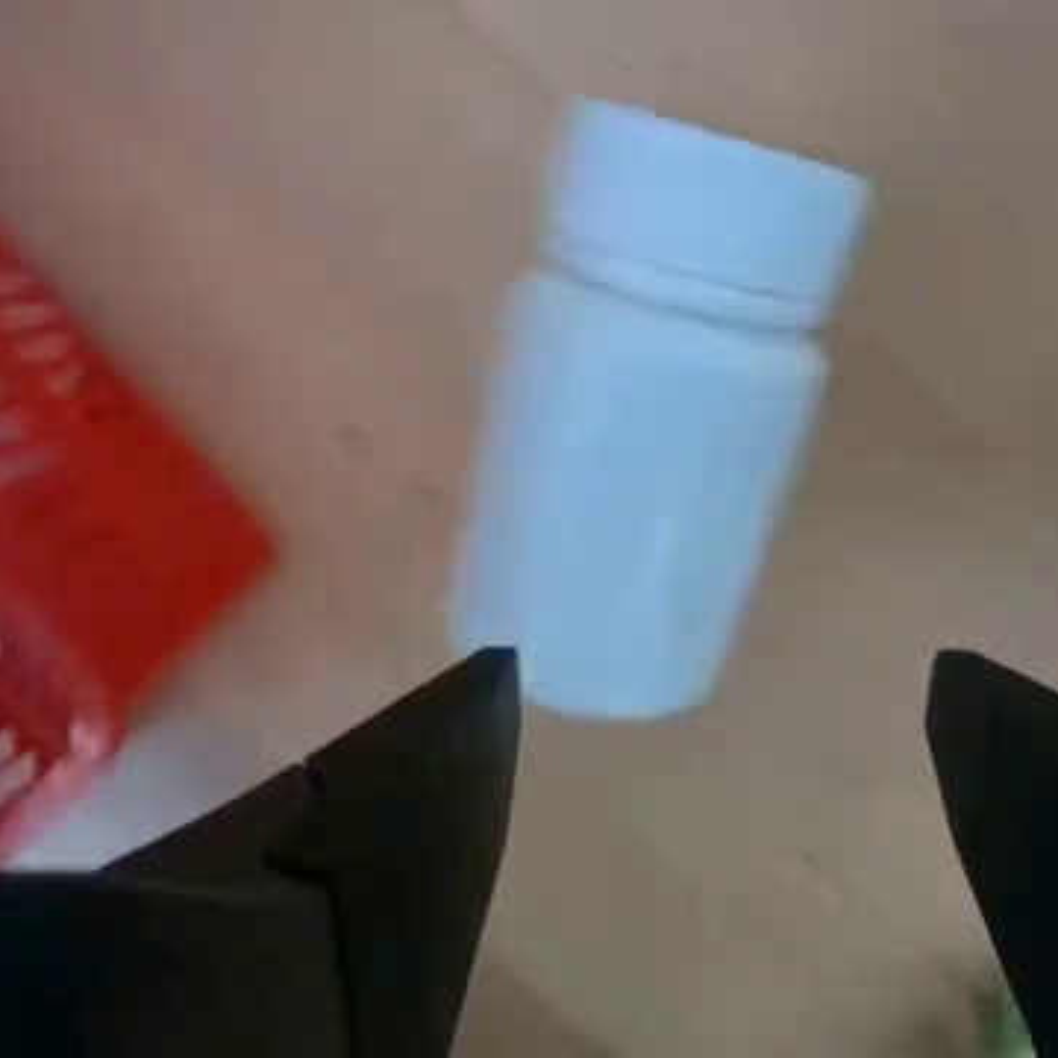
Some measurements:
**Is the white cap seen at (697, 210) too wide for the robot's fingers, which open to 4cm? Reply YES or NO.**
NO

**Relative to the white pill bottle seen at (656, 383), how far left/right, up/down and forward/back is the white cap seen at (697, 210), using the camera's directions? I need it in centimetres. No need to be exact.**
0cm right, 2cm up and 0cm back

